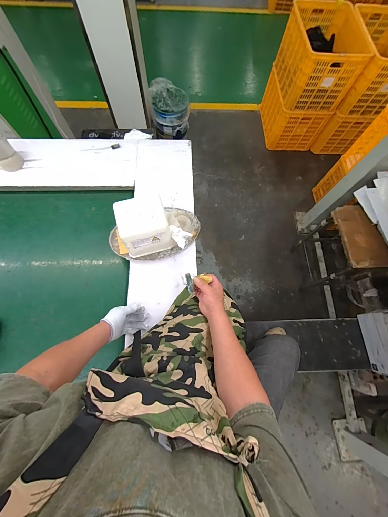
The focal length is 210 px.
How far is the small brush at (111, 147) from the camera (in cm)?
94.4
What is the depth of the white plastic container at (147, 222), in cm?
73.0
